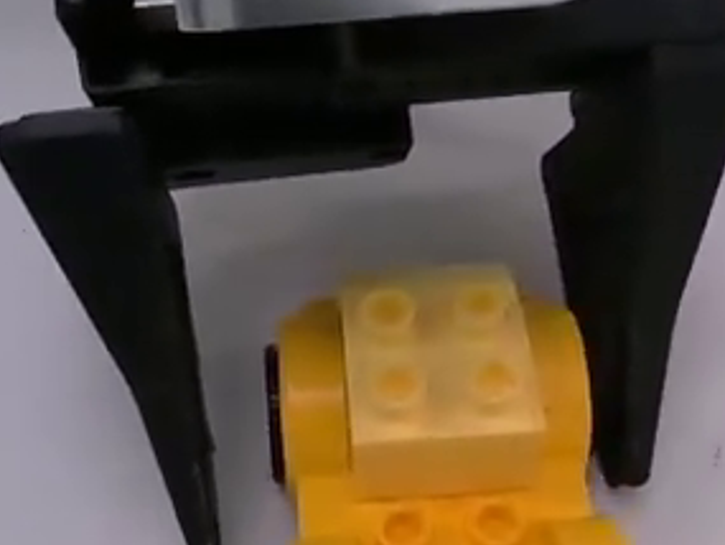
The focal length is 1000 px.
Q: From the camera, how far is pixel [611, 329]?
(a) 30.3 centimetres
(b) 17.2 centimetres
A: (b) 17.2 centimetres
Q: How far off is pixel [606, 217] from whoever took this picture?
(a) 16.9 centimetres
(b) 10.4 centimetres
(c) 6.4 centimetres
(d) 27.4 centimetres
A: (a) 16.9 centimetres
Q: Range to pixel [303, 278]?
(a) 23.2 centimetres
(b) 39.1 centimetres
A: (a) 23.2 centimetres
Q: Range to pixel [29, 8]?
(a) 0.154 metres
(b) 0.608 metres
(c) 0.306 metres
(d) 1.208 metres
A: (c) 0.306 metres
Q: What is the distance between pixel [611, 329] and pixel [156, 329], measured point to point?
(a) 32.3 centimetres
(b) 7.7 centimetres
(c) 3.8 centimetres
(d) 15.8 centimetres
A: (b) 7.7 centimetres
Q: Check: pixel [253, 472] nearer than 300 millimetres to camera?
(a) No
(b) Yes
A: (b) Yes
